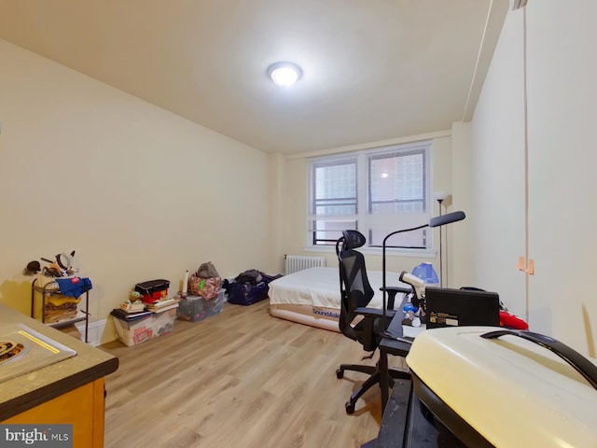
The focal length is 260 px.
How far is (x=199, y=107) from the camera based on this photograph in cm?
319

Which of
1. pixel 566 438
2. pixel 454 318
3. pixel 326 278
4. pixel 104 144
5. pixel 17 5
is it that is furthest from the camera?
pixel 326 278

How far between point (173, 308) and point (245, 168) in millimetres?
2601

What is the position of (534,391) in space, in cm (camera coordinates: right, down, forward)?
(35, 25, 39)

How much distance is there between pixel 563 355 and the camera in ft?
1.45

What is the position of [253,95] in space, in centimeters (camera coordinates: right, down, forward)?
(-50, -142, 288)

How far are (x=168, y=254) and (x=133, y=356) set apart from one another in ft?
4.03

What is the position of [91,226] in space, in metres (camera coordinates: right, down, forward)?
(-2.07, 0.02, 2.59)

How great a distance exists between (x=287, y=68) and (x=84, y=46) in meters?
1.66

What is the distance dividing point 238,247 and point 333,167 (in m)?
2.33

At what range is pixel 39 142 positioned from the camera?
7.39ft

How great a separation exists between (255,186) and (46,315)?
3340 millimetres

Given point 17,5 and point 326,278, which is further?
point 326,278

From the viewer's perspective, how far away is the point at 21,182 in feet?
7.10

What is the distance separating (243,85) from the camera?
2670 mm

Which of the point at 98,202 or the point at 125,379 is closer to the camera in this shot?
the point at 125,379

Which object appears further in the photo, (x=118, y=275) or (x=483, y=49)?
(x=118, y=275)

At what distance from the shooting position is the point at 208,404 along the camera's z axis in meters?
1.82

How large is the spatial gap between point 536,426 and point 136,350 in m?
3.08

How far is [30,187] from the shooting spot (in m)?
2.21

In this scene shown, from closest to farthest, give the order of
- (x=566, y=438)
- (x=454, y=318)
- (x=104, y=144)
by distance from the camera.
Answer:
(x=566, y=438) < (x=454, y=318) < (x=104, y=144)

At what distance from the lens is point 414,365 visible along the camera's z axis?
0.59 metres

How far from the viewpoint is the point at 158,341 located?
2.77 m
